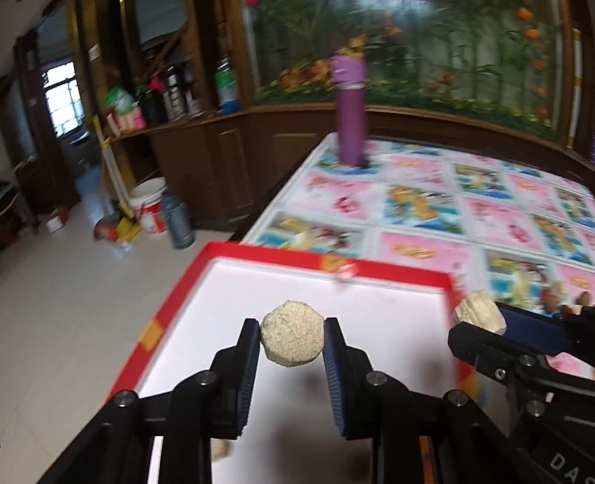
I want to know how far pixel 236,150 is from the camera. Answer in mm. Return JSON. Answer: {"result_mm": 1425}
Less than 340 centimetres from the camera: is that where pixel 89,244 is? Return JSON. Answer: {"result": true}
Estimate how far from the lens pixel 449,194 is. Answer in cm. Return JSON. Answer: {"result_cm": 42.4}
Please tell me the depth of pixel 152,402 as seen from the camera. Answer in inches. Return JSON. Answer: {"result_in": 2.6}
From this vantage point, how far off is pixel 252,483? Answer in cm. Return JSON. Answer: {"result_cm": 12.5}
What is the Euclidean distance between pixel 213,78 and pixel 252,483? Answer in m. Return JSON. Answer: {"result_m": 1.656}
